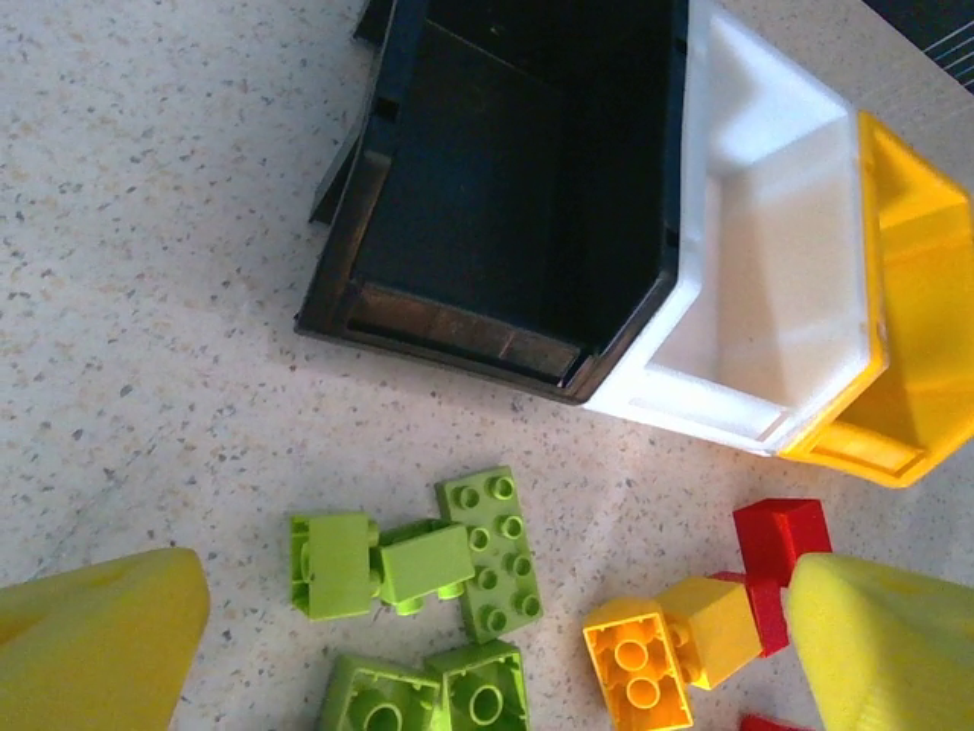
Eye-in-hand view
**Give the distance from the end effector fingertips to the black bin near (502, 200).**
about 215 mm

**In the photo, does the white bin near (761, 291) appear to the left of the hand? Return a boolean.**
false

**Compute the x-y correction (gripper frame, no approach) needed to point the gripper at the yellow-orange brick near (658, 660).**
68 mm right / 148 mm down

**How far ahead of your fingertips is the yellow-orange brick near (658, 660), counting only the way the gripper faces?**
about 97 mm

**Depth of the white bin near (761, 291) from the viewer?**
about 319 mm

